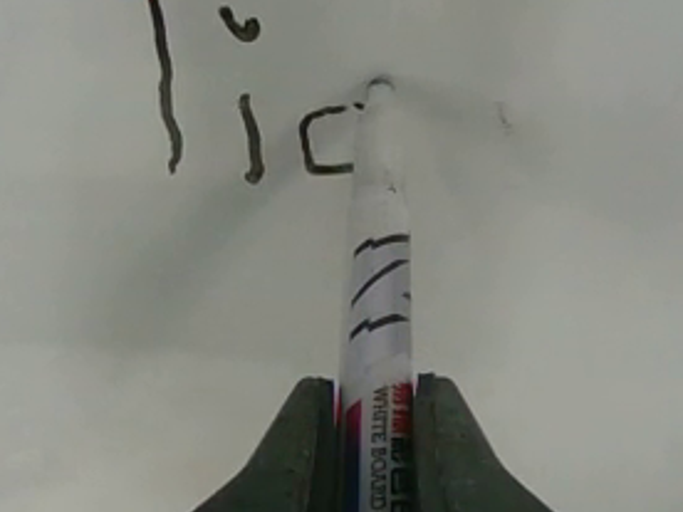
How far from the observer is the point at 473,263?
0.223m

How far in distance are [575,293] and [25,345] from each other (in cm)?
13.0

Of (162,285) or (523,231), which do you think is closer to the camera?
(523,231)

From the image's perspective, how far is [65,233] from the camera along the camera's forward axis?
0.224 m

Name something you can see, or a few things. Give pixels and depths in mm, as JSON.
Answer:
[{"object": "marker", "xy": [374, 260], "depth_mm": 140}]

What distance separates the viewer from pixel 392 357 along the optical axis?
12.9 cm

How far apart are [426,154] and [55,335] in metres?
0.106

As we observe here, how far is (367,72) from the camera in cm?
18.6

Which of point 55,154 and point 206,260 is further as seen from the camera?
point 206,260

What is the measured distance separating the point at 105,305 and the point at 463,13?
0.369ft

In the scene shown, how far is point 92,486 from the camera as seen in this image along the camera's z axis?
316 mm

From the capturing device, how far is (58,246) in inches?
8.99

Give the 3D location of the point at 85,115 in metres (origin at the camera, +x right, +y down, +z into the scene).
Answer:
(-0.047, -0.026, 0.198)

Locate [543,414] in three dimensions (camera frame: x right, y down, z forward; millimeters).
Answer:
(51, 40, 268)

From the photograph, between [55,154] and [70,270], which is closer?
[55,154]

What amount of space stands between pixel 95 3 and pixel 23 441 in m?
0.157

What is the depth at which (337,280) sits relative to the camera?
23.2 cm

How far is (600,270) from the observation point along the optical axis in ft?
0.729
